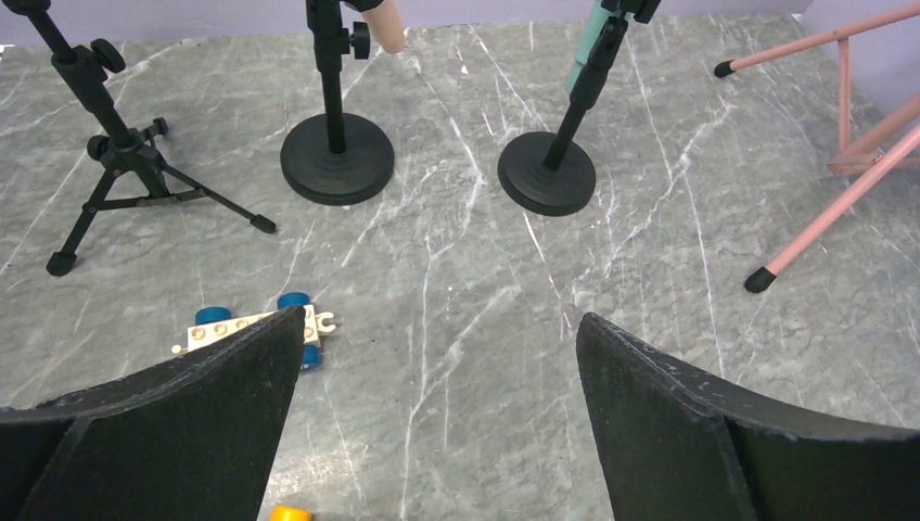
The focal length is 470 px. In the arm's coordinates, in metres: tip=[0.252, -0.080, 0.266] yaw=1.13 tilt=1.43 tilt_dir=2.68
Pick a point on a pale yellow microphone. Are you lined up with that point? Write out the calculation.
Pale yellow microphone: at (391, 22)
Where the gripper would land if lowered vertically: (401, 452)
Error right in the image ≈ -0.041 m
Error up in the image ≈ 0.341 m
Image right, in the arm's axes = (cos(yaw), sin(yaw)) = (cos(1.13), sin(1.13)) = (0.427, 0.904)
Image up, in the arm's axes = (-sin(yaw), cos(yaw)) = (-0.904, 0.427)
Move = error right * image right + error up * image up = -0.041 * (0.427, 0.904) + 0.341 * (-0.904, 0.427) = (-0.326, 0.109) m
New position = tip + move = (0.252, -0.080) + (-0.326, 0.109) = (-0.074, 0.029) m
Length of the move = sqrt((-0.326)^2 + 0.109^2) = 0.344 m
Lined up (within 0.02 m)? 0.344 >= 0.02, so no
